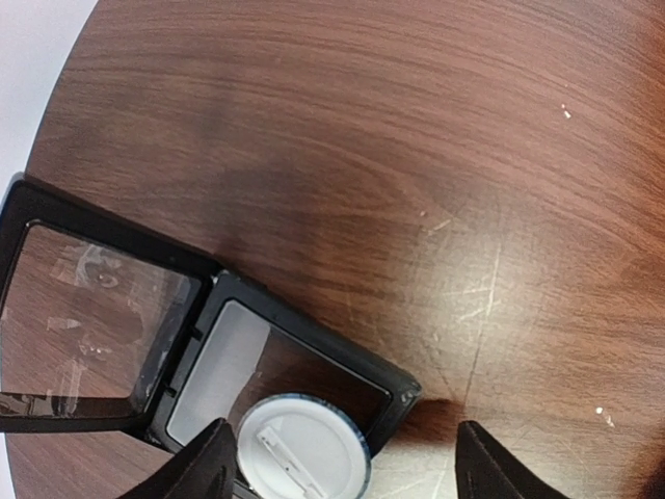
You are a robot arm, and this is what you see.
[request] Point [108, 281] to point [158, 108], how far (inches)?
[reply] Looks like 2.8 inches.
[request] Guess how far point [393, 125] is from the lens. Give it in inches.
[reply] 4.3 inches.
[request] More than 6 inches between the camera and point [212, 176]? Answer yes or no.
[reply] no
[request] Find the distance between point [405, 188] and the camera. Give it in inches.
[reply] 4.2 inches from the camera.
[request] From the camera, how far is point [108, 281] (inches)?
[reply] Roughly 4.5 inches.
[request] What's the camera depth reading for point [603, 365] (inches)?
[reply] Somewhere near 3.9 inches.
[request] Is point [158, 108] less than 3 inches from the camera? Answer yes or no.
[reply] no
